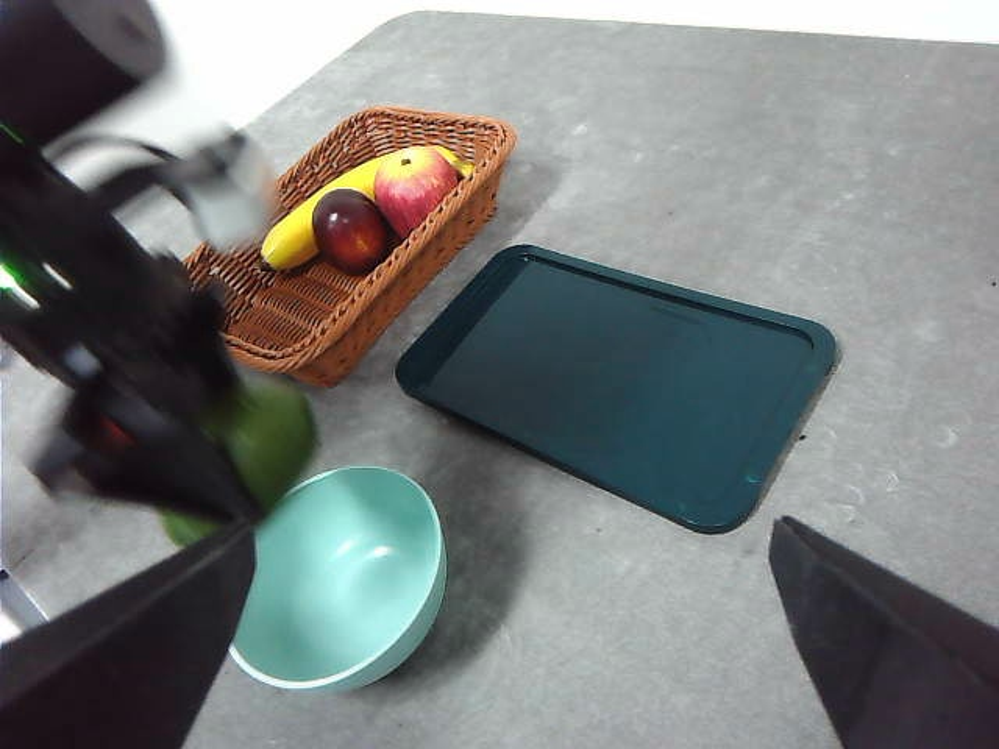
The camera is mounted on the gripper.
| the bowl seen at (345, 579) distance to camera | 16.1 inches |
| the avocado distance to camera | 11.6 inches |
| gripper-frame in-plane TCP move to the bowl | left by 3.8 inches, then down by 7.4 inches |
